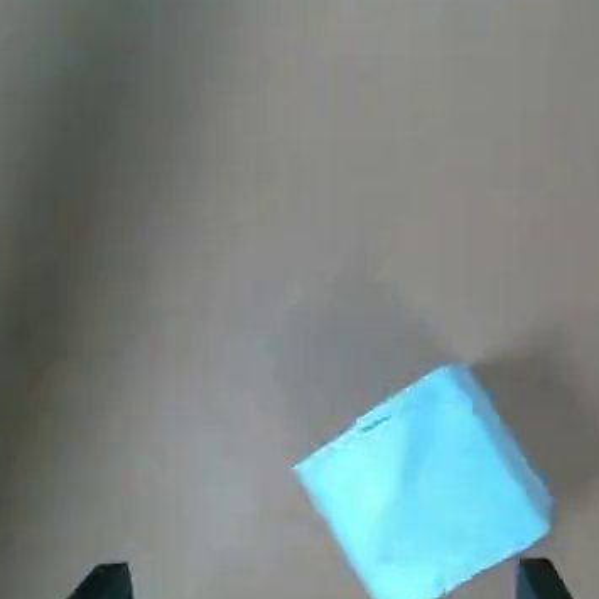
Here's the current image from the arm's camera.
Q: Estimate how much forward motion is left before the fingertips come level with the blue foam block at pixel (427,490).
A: 5.0 centimetres more.
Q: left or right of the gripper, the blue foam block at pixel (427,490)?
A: Right.
